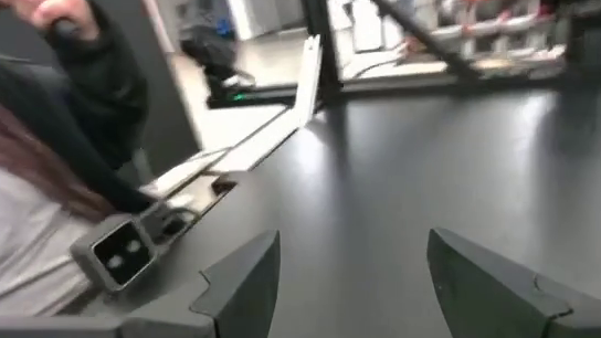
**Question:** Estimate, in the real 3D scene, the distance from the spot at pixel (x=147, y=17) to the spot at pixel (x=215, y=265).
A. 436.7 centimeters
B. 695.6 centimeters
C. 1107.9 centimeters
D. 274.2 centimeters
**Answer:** D

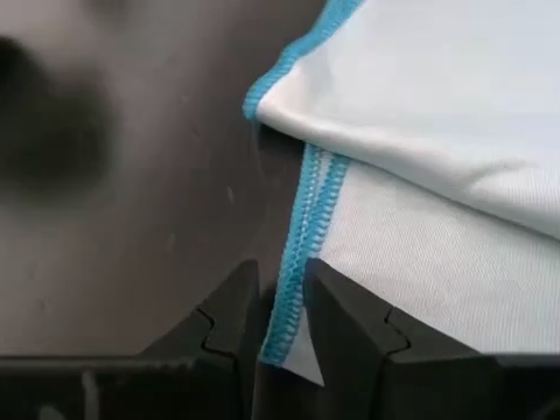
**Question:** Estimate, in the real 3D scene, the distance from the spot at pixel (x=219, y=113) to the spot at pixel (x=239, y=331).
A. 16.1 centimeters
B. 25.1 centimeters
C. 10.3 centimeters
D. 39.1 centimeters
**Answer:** C

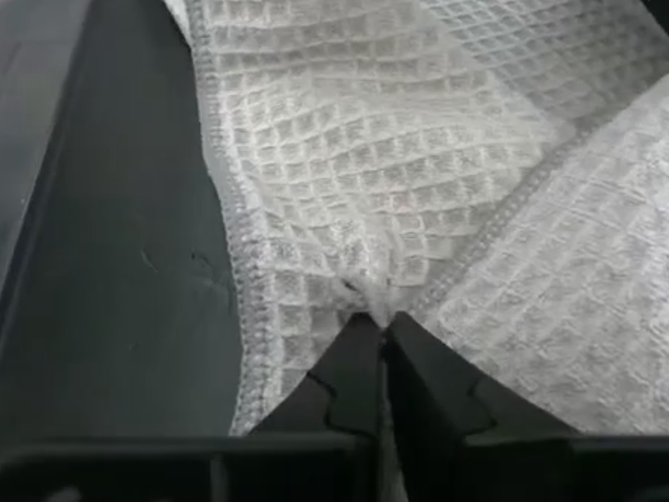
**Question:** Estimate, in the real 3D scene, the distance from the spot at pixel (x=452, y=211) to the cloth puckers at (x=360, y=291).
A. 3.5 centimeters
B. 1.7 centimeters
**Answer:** A

